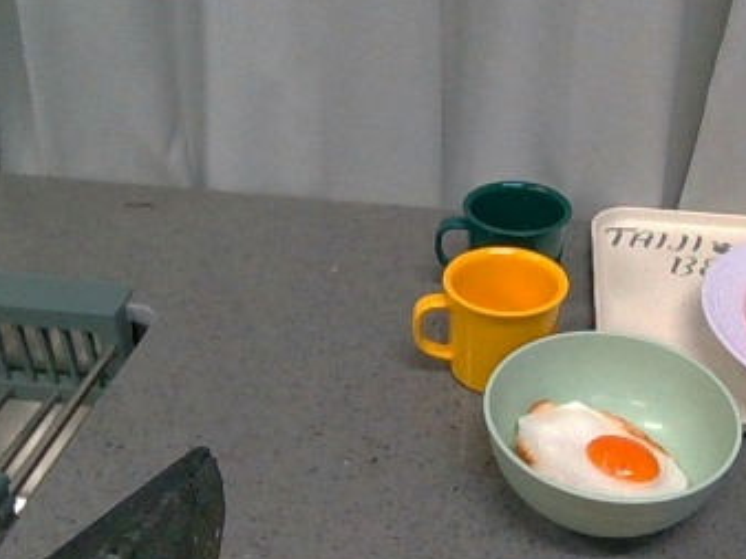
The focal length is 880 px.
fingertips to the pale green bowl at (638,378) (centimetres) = 42
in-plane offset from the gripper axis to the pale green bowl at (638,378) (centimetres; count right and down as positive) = 7, 22
